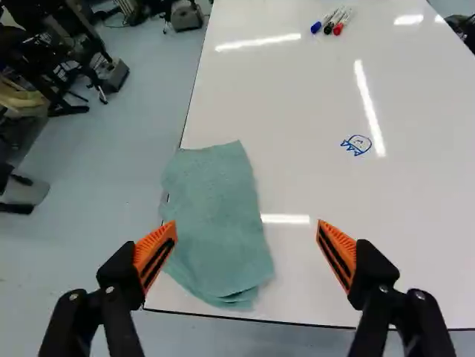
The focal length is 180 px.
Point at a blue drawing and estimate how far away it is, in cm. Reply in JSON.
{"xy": [356, 145], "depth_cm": 29.4}
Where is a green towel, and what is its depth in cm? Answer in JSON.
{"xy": [214, 223], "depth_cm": 24.9}
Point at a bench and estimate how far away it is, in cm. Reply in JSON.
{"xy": [297, 88], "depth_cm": 37.3}
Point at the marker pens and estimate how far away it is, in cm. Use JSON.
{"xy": [332, 21], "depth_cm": 42.6}
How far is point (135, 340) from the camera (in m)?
0.081
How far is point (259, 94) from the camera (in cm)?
38.8
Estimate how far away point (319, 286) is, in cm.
22.2
